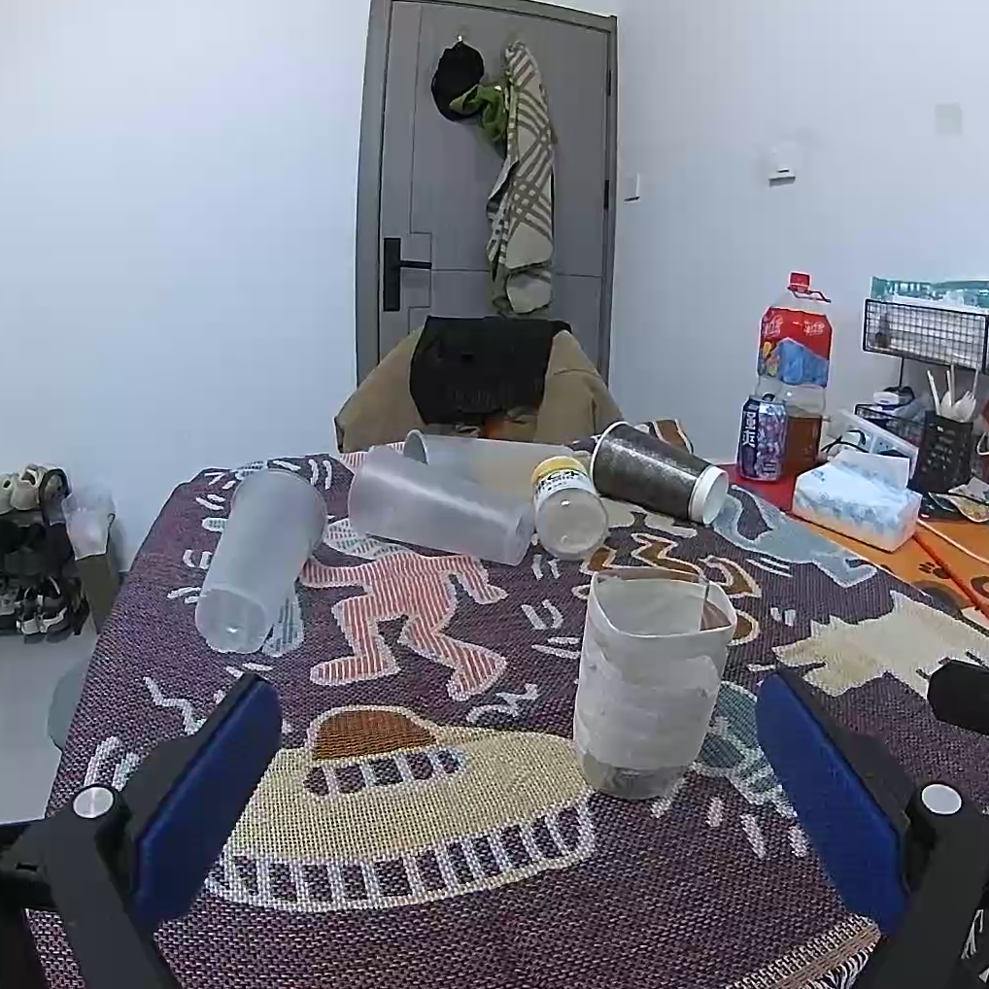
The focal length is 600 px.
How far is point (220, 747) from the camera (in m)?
0.085
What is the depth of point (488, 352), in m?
1.200
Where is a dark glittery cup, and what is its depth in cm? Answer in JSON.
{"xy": [658, 472], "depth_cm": 61.4}
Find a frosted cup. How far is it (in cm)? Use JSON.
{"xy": [255, 562], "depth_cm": 39.1}
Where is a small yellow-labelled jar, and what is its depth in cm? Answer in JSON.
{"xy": [570, 509], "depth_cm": 51.9}
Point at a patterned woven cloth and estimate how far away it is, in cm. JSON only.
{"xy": [517, 907], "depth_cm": 21.0}
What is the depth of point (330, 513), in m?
0.599
